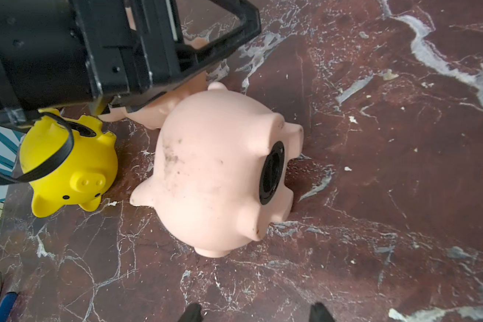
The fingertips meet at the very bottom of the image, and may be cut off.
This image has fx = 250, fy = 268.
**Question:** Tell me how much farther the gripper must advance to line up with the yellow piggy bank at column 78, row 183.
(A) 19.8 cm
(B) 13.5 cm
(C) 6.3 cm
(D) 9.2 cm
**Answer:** (A) 19.8 cm

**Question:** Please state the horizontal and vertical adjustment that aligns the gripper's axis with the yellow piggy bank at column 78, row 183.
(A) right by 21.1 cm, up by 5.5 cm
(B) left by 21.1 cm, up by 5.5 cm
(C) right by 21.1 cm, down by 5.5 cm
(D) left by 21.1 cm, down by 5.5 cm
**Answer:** (D) left by 21.1 cm, down by 5.5 cm

